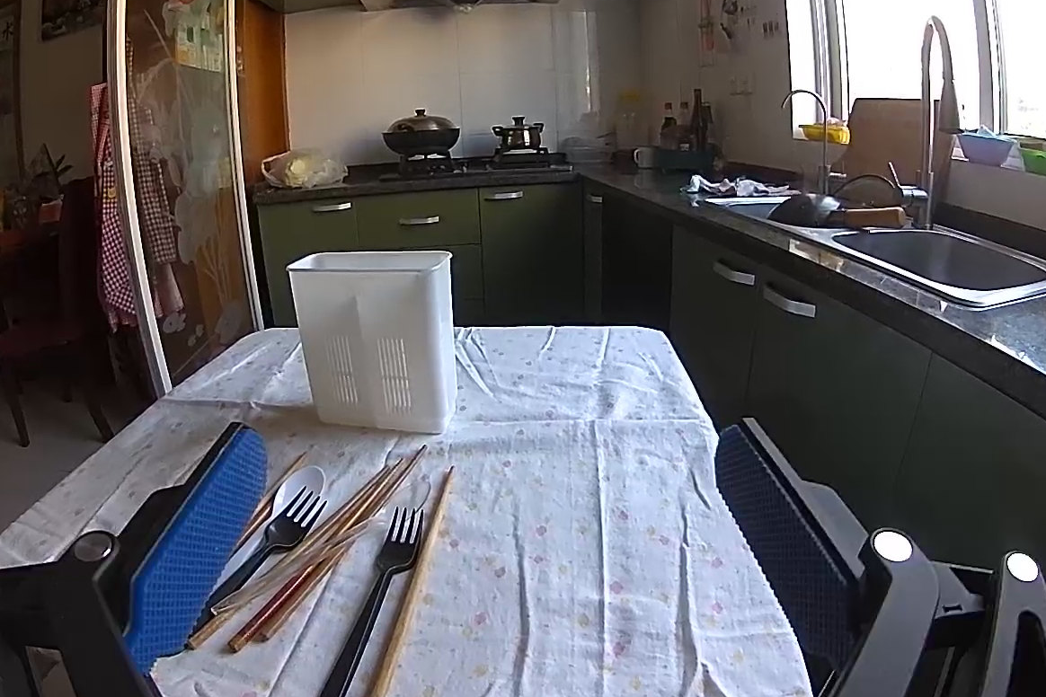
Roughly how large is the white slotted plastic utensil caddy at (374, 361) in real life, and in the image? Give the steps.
True span ~ 16.5 cm
Opposite edges: (369, 251), (377, 427)
Span in pixels = sqrt((377 - 369)**2 + (427 - 251)**2) = 176 px
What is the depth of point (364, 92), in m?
2.453
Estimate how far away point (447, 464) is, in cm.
44.1
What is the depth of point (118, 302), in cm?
144.6
